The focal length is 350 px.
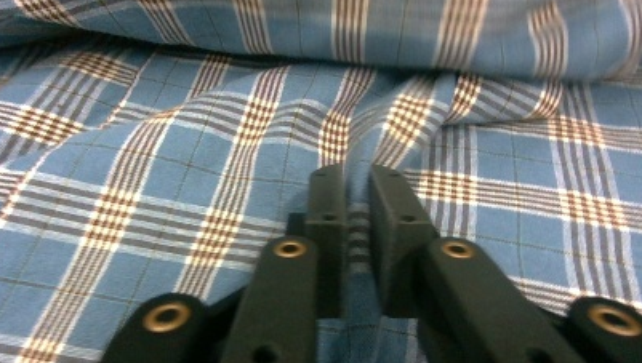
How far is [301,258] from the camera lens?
0.068 m

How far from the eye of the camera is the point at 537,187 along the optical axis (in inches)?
4.81

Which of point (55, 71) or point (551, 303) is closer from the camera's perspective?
point (551, 303)

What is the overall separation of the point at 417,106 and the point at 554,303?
73 millimetres

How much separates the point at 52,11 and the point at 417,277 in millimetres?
174

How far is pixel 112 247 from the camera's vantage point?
3.99 inches

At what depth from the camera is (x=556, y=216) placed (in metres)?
0.113

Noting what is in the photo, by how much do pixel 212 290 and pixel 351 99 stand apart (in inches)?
3.52

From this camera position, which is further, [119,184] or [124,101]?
[124,101]

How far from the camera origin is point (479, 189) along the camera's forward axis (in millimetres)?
122

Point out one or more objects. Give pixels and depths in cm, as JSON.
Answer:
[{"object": "cloth", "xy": [359, 163], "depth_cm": 11.1}]

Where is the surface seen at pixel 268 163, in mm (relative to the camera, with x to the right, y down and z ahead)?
(-18, -6, 117)

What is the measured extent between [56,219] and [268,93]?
0.084 m

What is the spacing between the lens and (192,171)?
0.387 feet

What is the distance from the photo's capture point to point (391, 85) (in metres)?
0.145

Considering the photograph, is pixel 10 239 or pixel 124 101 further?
pixel 124 101

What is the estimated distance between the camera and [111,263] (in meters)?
0.099

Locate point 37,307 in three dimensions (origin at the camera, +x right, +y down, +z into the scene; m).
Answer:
(-0.077, 0.034, 0.093)
